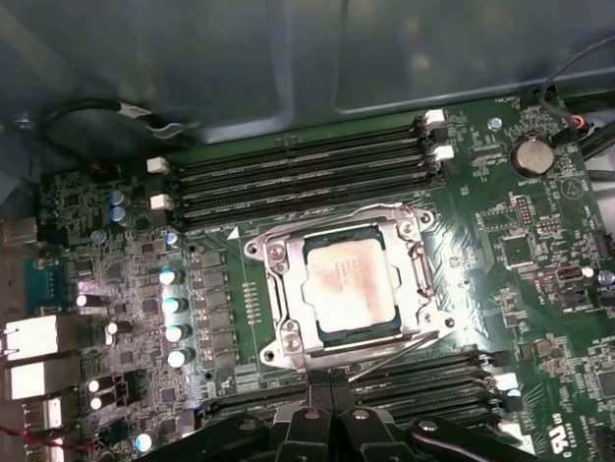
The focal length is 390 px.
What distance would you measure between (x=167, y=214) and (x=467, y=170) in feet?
0.53

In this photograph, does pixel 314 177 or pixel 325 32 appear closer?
pixel 325 32

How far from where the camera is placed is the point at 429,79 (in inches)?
7.76

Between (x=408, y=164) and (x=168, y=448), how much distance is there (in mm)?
174

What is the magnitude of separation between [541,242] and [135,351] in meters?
0.22

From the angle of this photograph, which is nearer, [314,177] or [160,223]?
[160,223]

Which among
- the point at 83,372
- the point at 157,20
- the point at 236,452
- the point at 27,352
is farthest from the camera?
the point at 83,372

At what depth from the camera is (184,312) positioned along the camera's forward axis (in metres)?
0.20

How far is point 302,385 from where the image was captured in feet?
0.62

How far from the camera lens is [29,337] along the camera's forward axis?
0.17m

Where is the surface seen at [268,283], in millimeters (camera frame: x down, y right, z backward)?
(27, -20, -201)

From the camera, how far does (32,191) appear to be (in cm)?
20.9

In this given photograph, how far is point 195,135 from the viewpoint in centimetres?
21.2

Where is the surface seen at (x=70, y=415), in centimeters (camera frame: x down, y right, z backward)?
(8.9, -11.4, -18.3)

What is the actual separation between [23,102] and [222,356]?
0.14 metres

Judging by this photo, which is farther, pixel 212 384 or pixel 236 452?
pixel 212 384

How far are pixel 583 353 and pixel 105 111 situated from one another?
0.26 meters

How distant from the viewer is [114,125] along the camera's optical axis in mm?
184

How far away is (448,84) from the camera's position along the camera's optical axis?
206 mm

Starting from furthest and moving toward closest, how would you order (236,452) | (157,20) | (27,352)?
(27,352) → (157,20) → (236,452)

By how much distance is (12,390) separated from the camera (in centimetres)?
16.7

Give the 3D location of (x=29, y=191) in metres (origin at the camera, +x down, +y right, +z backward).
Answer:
(-0.021, -0.150, -0.207)

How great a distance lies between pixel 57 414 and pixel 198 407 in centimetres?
6.6
